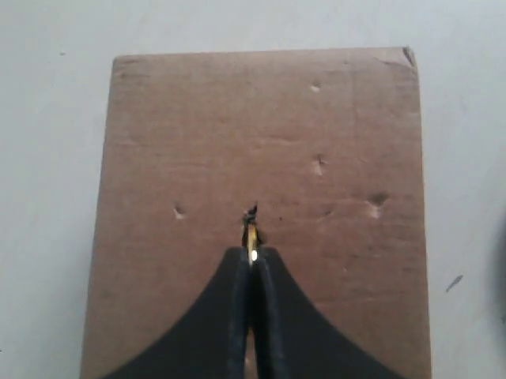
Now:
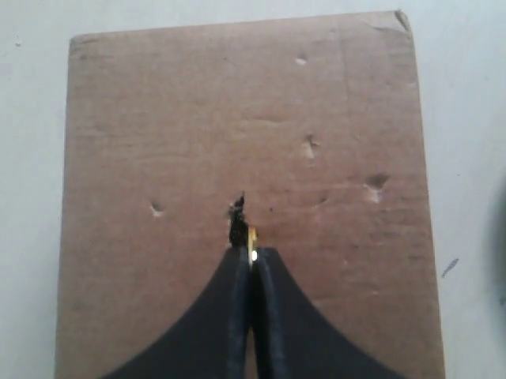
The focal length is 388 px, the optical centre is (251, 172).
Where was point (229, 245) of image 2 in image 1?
[242, 248]
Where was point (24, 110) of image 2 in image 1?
[62, 116]
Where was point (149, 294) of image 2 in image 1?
[169, 287]
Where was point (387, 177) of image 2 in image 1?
[387, 196]
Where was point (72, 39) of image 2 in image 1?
[115, 58]
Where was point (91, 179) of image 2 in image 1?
[124, 183]
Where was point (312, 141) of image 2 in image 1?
[321, 160]
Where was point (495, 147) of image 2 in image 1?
[500, 173]
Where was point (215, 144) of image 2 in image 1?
[234, 158]
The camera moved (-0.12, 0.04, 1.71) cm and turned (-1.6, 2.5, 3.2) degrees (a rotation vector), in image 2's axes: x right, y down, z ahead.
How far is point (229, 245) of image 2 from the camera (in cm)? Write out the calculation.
Match in image 1: (242, 248)
Lens distortion: small
Without the rotation = (242, 248) rotated by (1.6, -2.5, -3.2) degrees = (229, 238)
Shift in y = 238 - 245 = -7 px, too small to triangulate
Estimated depth ≈ 13.8 cm
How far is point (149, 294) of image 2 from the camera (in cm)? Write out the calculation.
Match in image 1: (169, 287)
Lens distortion: small
Without the rotation = (169, 287) rotated by (1.6, -2.5, -3.2) degrees = (158, 281)
Shift in y = 281 - 294 = -13 px
Pixels from centre = 281 - 172 = 109 px
Depth = (focal length * move down - pixels from centre * move ahead) / shift = (388 * 0.04 - 109 * 1.71) / (-13) = (15.52 - 186.39) / (-13) = -170.87 / (-13) = 13.1 cm
